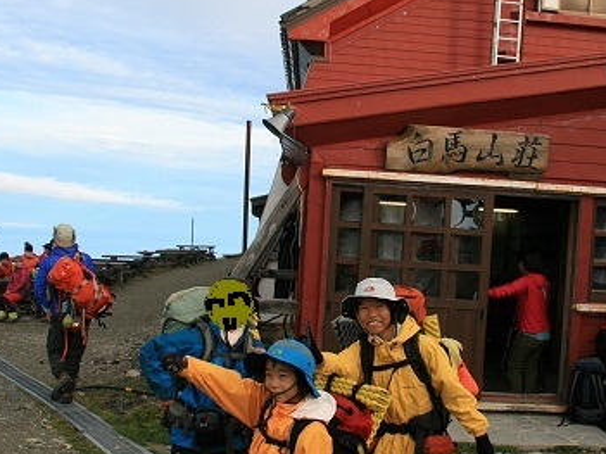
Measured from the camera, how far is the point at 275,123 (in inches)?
324

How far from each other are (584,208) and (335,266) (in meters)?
2.87

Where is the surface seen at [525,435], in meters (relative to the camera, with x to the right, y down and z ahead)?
(2.28, 2.14, 8.34)

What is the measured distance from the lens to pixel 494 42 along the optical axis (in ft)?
39.9

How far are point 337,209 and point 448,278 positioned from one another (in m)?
1.44

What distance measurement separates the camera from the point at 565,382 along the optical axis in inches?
359

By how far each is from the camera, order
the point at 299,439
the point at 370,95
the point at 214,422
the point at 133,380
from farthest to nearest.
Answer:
the point at 133,380 → the point at 370,95 → the point at 214,422 → the point at 299,439

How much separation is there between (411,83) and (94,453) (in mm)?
4664

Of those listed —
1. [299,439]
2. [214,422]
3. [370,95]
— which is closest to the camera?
[299,439]

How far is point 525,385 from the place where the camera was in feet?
32.5

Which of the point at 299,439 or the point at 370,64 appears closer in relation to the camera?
the point at 299,439

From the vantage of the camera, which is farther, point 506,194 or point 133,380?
point 133,380

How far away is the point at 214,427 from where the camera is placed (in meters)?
4.50

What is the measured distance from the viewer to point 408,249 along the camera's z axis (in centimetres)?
897

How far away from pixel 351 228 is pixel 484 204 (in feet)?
4.87

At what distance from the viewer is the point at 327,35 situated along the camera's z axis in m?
12.1

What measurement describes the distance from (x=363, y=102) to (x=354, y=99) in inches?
3.9

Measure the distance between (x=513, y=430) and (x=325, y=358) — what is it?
452cm

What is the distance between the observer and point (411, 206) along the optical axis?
8.95 metres

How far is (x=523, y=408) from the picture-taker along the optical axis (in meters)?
9.09

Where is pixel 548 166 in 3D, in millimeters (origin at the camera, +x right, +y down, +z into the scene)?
(2716, -671, 8984)

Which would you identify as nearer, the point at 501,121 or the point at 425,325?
the point at 425,325

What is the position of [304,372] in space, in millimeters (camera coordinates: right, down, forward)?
(11, 669, 3862)
